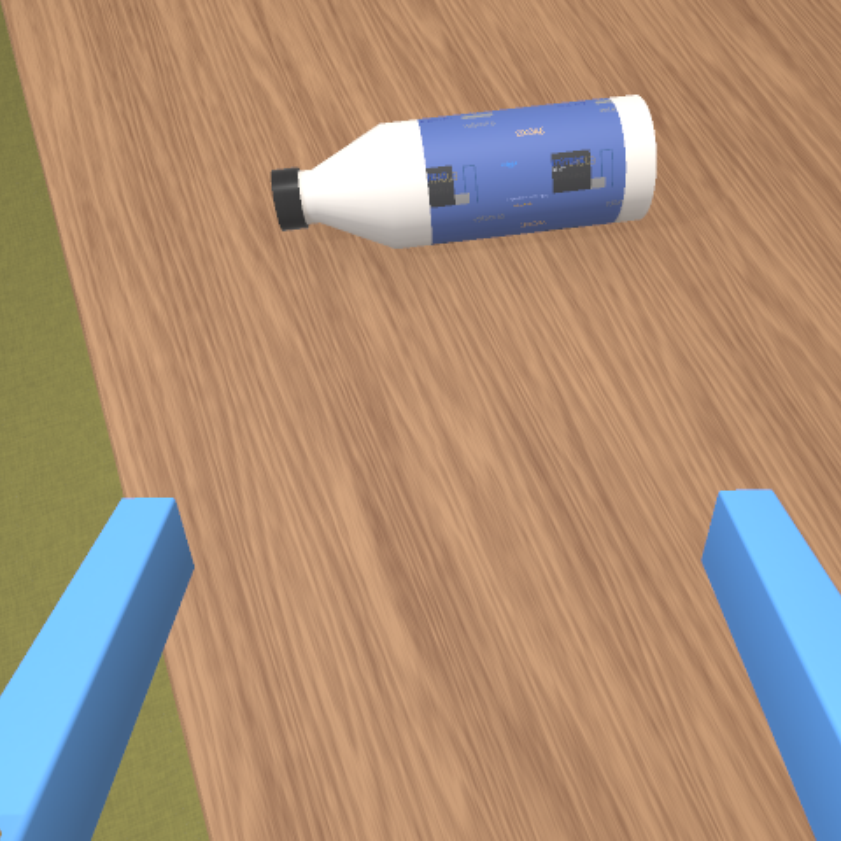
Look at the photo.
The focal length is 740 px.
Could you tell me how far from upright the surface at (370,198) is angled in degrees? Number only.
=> 36
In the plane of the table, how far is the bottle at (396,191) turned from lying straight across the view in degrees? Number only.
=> 7
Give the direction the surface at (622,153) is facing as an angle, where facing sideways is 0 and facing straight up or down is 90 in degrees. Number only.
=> 56
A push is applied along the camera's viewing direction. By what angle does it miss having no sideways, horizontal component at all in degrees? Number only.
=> 23
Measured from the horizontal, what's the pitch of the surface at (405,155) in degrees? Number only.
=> 13
